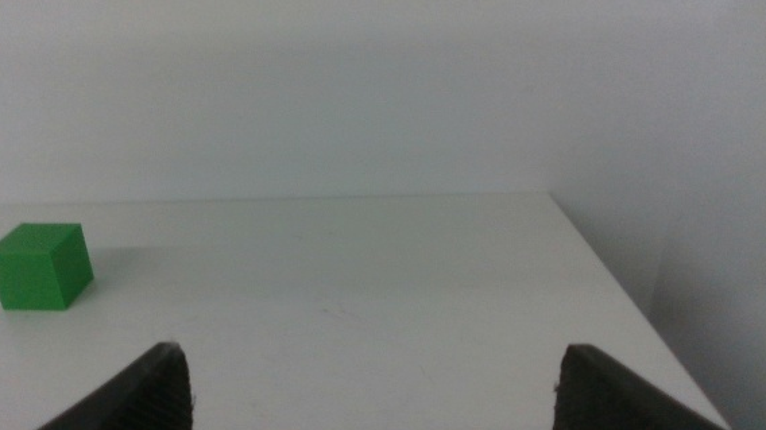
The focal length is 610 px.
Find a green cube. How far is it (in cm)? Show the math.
Position in the image: (39, 263)
Endpoints: (39, 224), (39, 309)
Span in the image = 309 − 224 = 85 px
Real span ≈ 6.7 cm
Distance from the camera = focal length × real span ÷ span in the image = 610 × 6.7 ÷ 85 = 48.1 cm
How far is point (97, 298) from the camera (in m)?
0.492
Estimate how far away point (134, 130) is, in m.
0.636
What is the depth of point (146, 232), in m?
0.600
